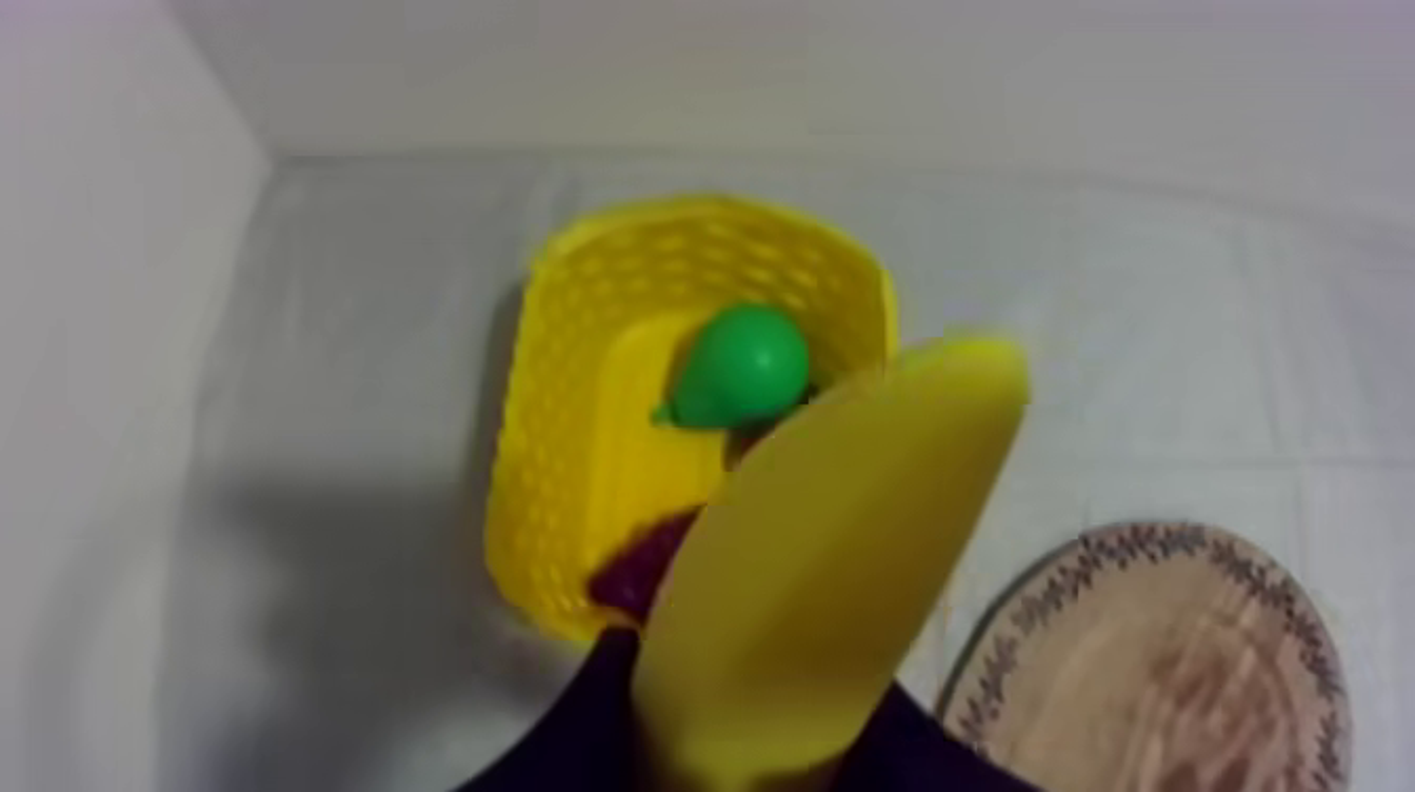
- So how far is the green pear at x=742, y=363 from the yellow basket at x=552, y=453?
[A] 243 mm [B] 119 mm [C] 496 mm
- B
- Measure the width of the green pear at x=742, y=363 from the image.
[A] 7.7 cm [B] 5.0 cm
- A
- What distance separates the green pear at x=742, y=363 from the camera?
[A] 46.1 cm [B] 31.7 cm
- A
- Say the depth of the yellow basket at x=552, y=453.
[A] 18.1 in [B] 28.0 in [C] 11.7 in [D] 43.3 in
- A
